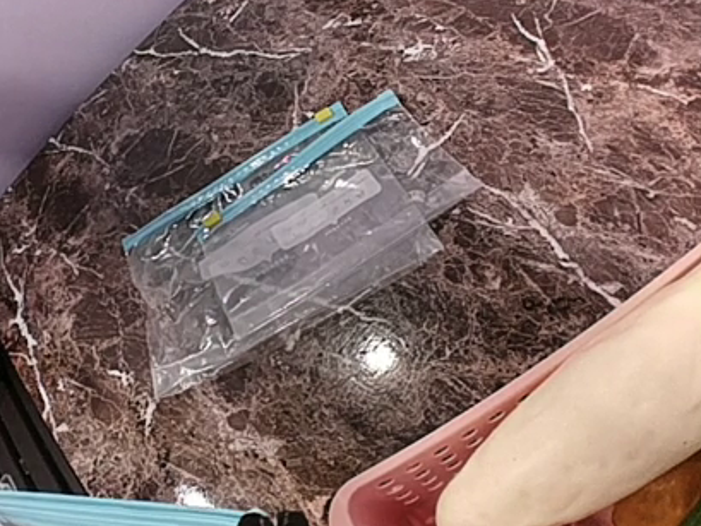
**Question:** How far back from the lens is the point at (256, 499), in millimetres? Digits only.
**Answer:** 351

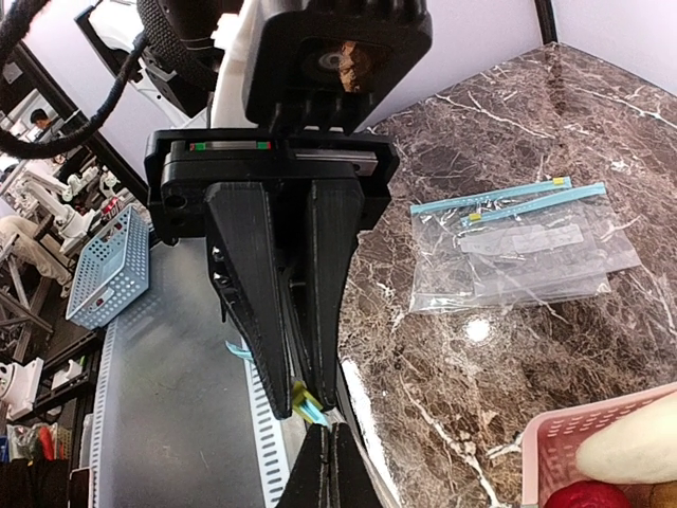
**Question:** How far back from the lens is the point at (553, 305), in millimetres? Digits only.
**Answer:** 329

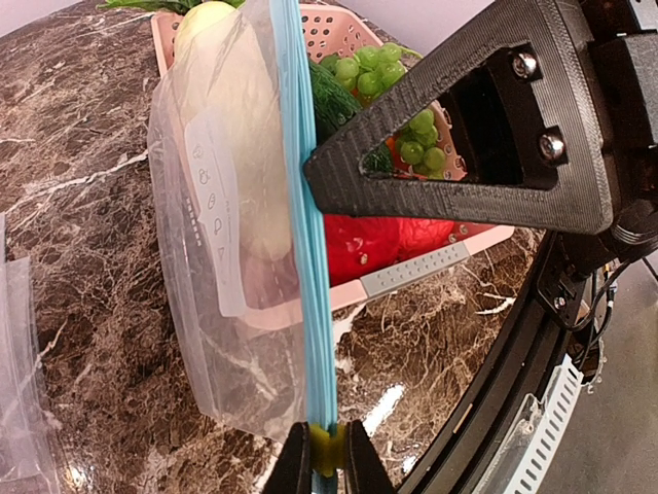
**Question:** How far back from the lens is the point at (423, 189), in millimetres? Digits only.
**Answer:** 84

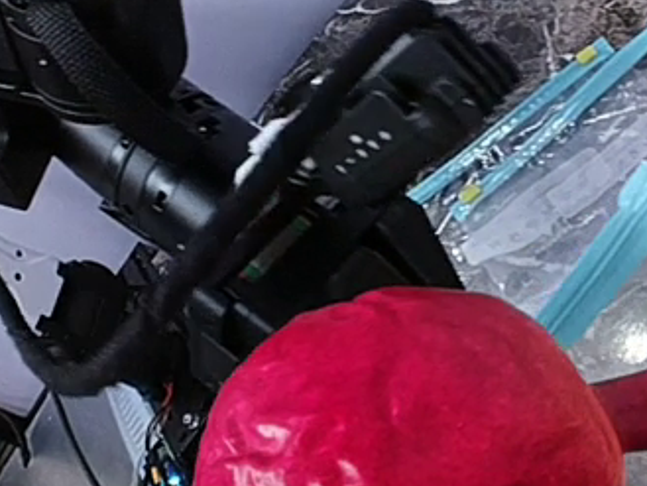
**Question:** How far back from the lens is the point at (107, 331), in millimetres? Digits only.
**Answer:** 533

